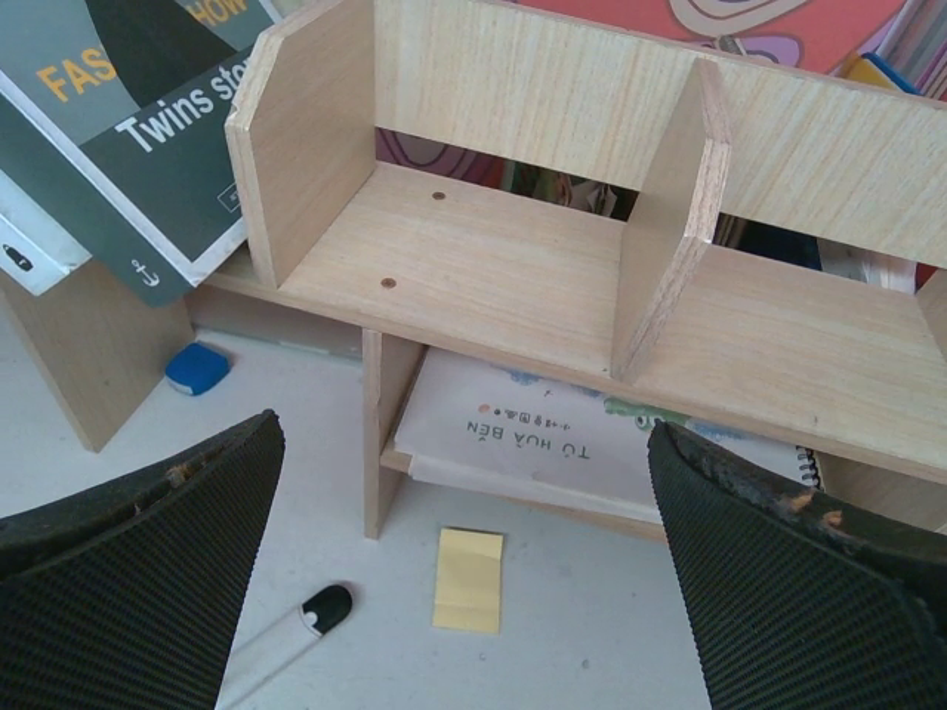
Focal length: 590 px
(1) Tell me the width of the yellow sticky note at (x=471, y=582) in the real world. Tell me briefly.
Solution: Best guess: 5.2 centimeters.
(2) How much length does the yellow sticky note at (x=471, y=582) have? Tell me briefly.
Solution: around 7.7 centimeters
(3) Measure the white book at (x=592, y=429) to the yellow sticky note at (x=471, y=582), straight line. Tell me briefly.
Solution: approx 16.1 centimeters
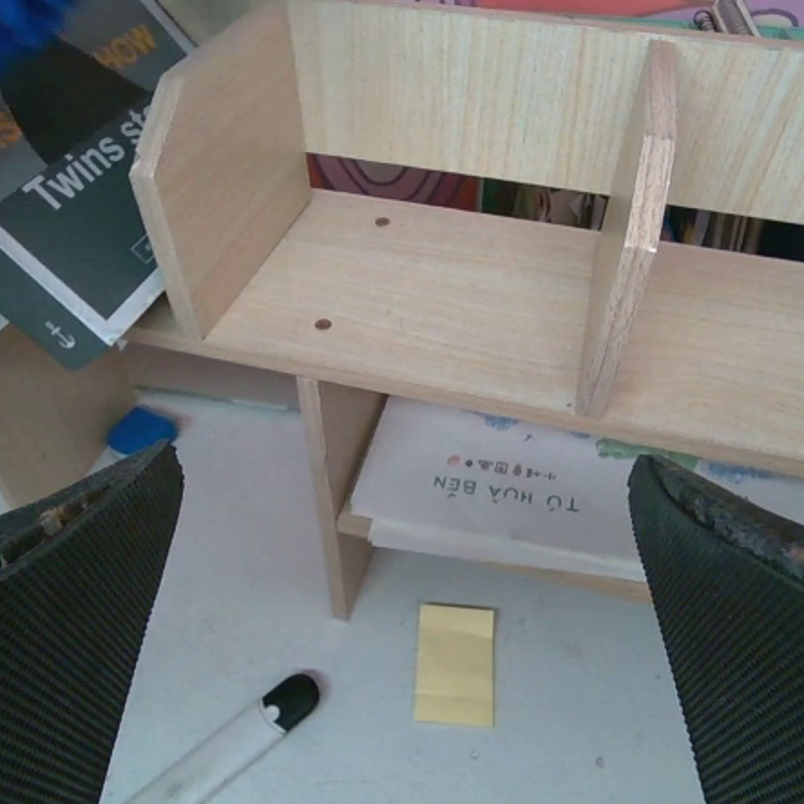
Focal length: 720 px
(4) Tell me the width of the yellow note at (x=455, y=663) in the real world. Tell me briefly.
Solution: Best guess: 5.1 centimeters.
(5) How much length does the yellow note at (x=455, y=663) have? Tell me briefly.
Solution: around 7.6 centimeters
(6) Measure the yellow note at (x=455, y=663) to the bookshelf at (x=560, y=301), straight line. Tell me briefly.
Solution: approx 26.1 centimeters
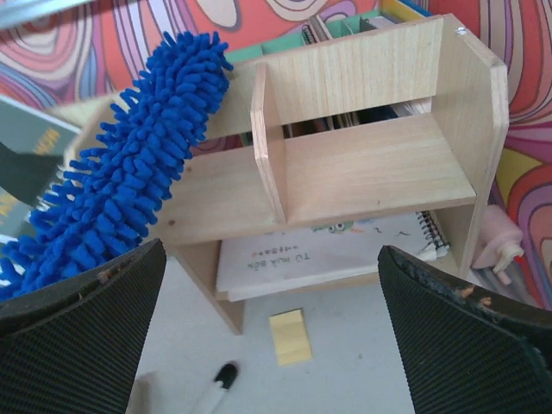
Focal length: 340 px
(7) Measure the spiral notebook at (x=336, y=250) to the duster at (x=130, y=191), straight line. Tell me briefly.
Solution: approx 27.8 centimeters
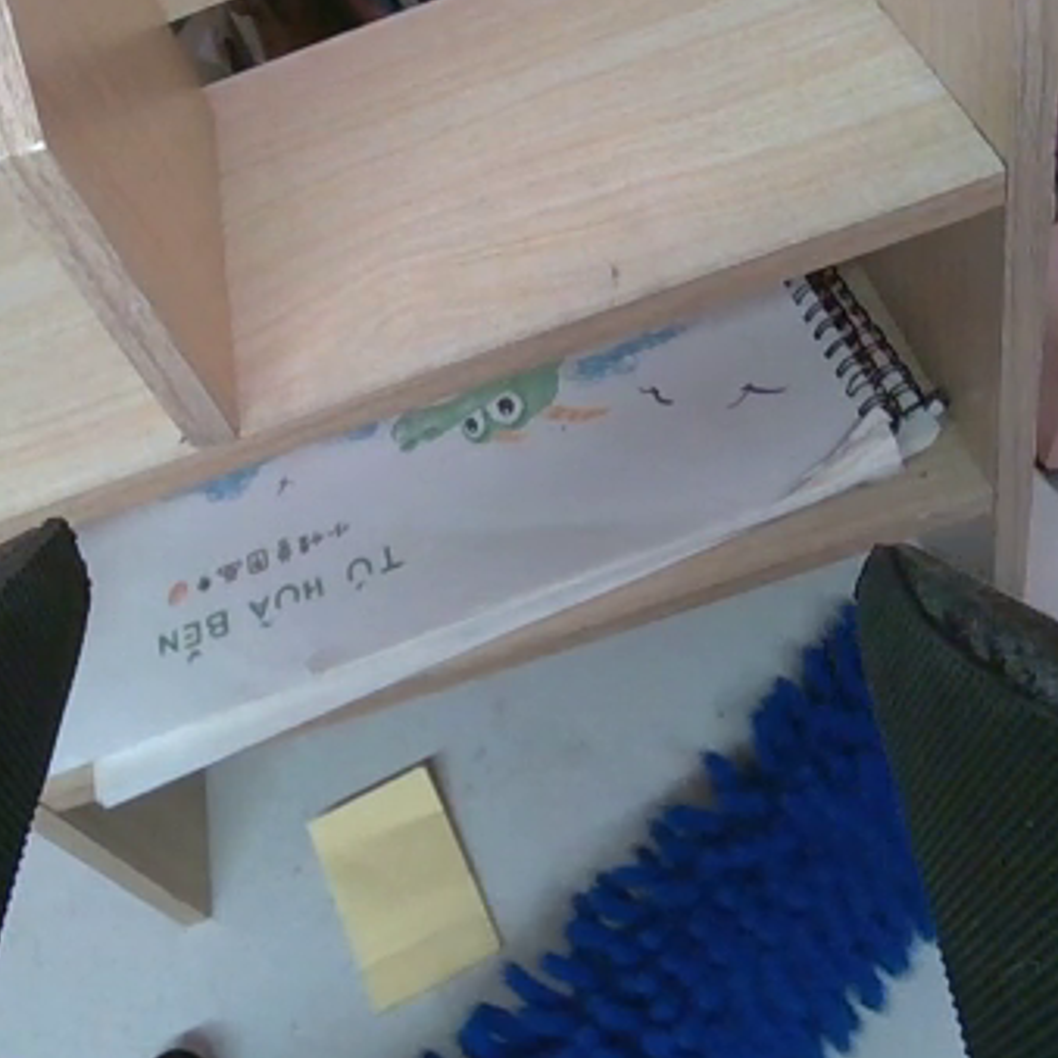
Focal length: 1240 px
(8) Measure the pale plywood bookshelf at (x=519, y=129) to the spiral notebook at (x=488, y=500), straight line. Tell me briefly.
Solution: approx 12.3 centimeters
